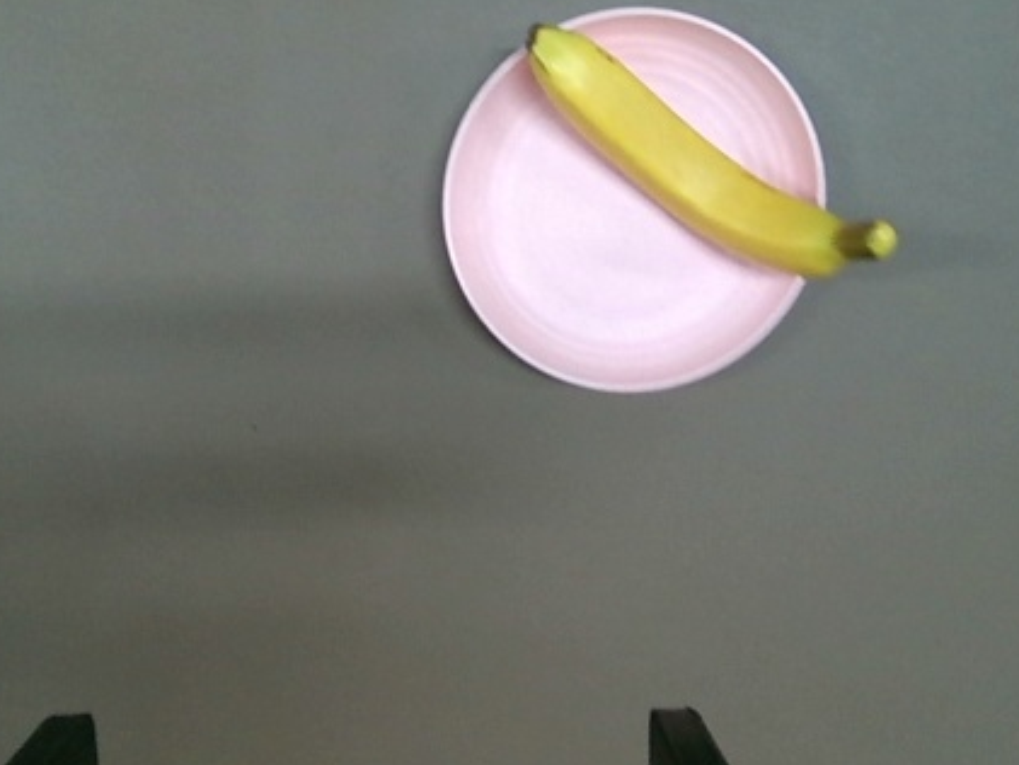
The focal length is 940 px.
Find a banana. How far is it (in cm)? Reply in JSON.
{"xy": [654, 146], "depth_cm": 47.3}
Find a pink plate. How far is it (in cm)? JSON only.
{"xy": [601, 291], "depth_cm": 51.5}
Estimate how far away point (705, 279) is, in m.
0.509
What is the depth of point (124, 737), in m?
0.598
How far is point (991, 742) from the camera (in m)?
0.555
